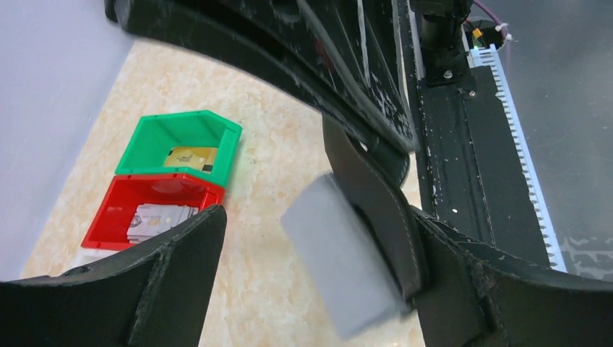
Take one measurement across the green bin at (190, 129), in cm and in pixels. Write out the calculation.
Real span ≈ 18.6 cm
Opposite edges: (130, 138), (235, 151)
Span in pixels = √((235 − 130)² + (151 − 138)²) = 106 px
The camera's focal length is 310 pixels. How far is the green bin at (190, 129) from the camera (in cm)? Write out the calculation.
Depth = focal length × real span ÷ span in pixels = 310 × 18.6 ÷ 106 = 54.4 cm
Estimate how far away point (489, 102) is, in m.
0.468
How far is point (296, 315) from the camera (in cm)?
40.3
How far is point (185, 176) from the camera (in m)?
0.464
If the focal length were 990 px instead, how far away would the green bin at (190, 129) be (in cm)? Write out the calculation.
Depth = focal length × real span ÷ span in pixels = 990 × 18.6 ÷ 106 = 173.7 cm
